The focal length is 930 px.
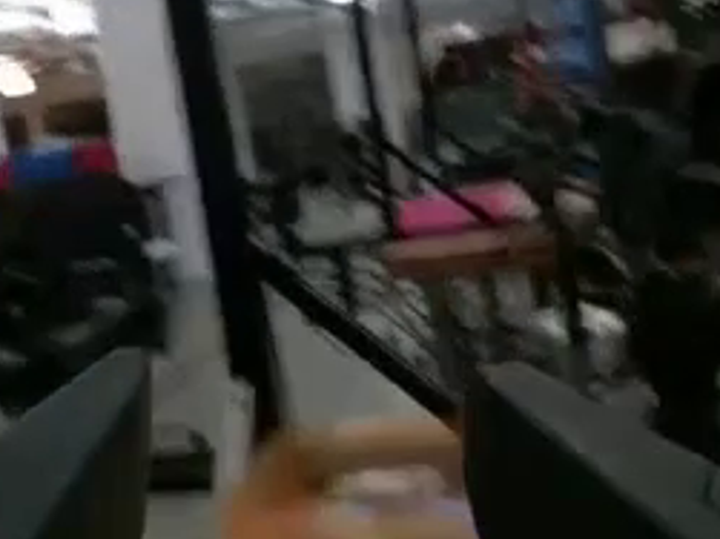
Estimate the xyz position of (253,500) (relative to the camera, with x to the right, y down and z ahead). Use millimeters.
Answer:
(-85, 179, 729)

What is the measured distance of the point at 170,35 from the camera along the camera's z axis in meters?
0.81

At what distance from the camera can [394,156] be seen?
234.1cm

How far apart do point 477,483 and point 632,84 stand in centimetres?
62.0

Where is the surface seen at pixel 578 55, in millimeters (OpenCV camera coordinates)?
(745, -748, 3346)

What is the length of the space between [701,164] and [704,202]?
34 millimetres

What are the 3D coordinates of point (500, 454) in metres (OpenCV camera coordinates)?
(0.013, 0.018, 0.094)

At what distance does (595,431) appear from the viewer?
0.09m

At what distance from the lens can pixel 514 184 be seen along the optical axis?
2.50 meters

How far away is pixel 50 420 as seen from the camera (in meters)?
0.08

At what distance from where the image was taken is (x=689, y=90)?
0.65 m

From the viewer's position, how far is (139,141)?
216.44 inches

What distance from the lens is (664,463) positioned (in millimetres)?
78

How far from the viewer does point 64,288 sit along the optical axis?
3192 mm

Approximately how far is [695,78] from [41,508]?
26.13 inches
